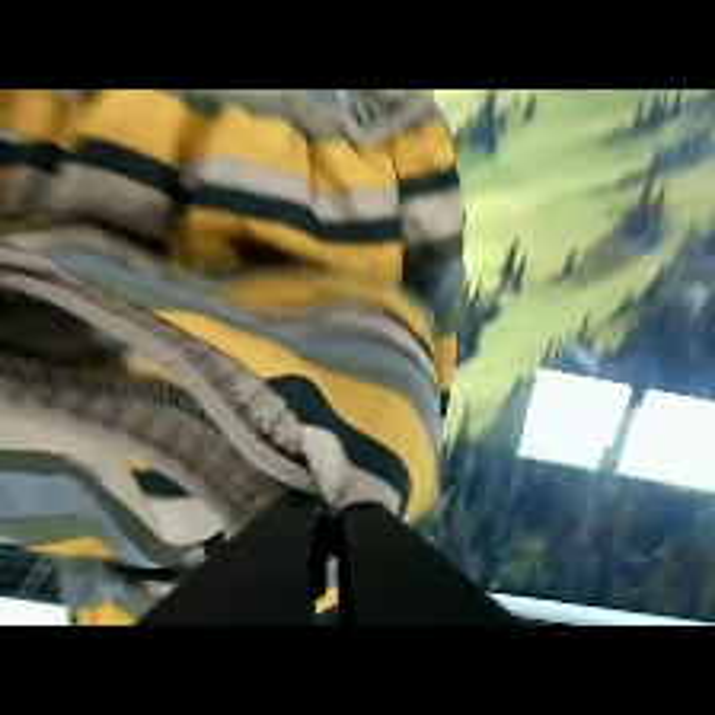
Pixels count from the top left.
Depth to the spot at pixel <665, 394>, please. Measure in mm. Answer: Approximately 443 millimeters.
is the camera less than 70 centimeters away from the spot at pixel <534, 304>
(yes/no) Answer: Yes.
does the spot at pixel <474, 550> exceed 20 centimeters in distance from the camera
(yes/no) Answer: Yes.
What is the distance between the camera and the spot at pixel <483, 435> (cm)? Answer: Approximately 43.5 centimeters.
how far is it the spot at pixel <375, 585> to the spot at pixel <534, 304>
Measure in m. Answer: Approximately 0.347 meters.
